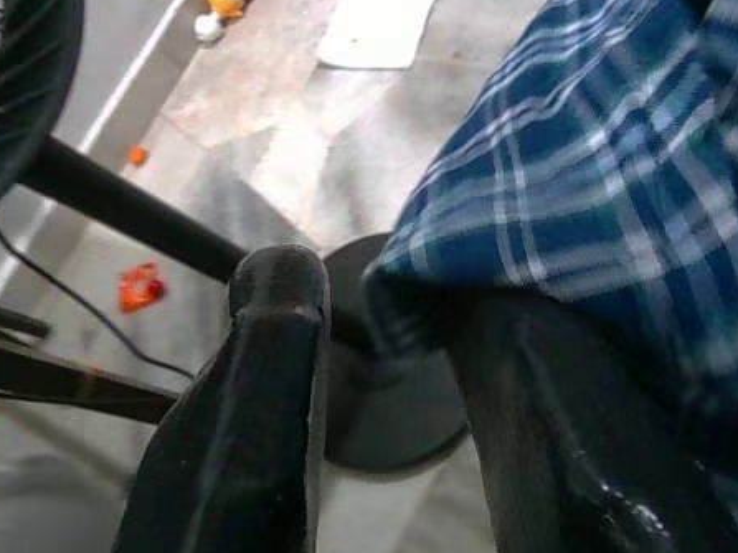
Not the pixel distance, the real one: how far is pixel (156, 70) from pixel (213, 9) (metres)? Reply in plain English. Estimated: 0.151 m.
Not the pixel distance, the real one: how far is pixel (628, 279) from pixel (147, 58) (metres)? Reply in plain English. Estimated: 1.197 m.
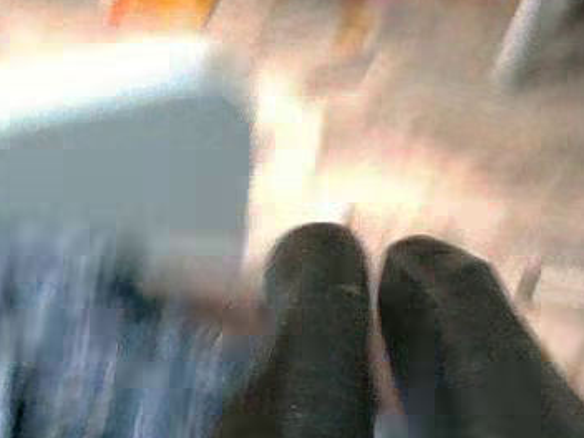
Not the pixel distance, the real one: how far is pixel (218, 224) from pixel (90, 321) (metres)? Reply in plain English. Estimated: 0.193 m.
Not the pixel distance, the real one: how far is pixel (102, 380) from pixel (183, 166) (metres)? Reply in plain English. Estimated: 0.205 m.
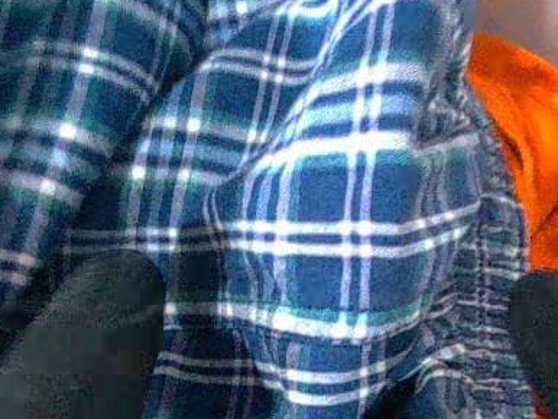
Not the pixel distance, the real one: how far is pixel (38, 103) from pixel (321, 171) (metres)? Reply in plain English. Estimated: 0.054 m.
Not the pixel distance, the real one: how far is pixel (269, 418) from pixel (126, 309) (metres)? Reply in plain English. Estimated: 0.037 m.
